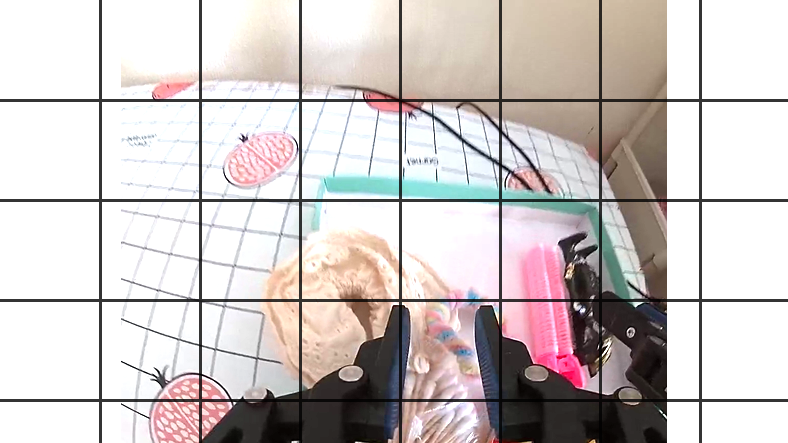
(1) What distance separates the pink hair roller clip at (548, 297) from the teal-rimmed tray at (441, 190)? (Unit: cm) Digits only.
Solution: 10.7
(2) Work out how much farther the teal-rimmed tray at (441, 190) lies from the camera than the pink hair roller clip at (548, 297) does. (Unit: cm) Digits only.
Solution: 4.2
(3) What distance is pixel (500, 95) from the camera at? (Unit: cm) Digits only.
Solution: 38.8
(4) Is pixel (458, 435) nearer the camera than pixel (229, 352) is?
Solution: yes
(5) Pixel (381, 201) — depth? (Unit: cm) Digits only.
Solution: 22.9
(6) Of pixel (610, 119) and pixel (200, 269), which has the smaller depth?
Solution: pixel (200, 269)
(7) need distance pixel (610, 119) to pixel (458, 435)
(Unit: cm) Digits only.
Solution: 47.0
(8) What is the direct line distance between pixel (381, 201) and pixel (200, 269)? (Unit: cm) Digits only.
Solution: 14.2
